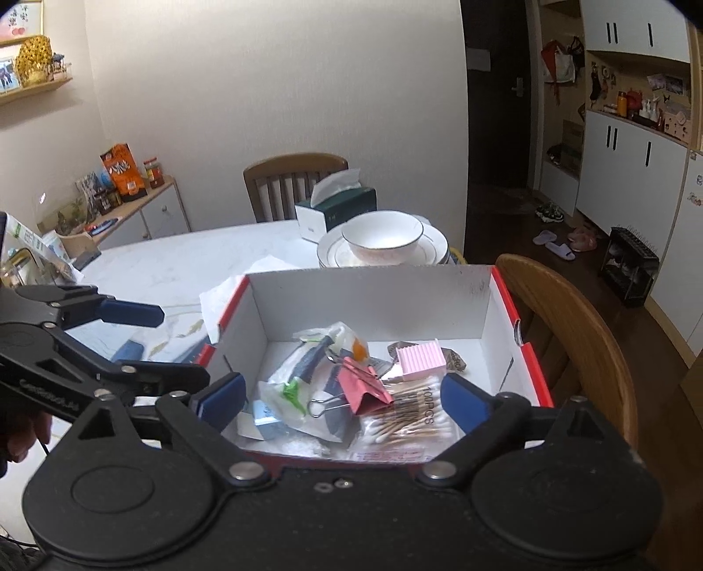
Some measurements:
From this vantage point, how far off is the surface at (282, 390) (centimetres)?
26.2
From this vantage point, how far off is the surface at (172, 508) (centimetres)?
4.1
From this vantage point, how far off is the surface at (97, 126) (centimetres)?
105.2
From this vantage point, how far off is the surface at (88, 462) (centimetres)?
4.6
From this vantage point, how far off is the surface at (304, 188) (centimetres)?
130.1
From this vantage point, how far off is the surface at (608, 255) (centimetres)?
163.0
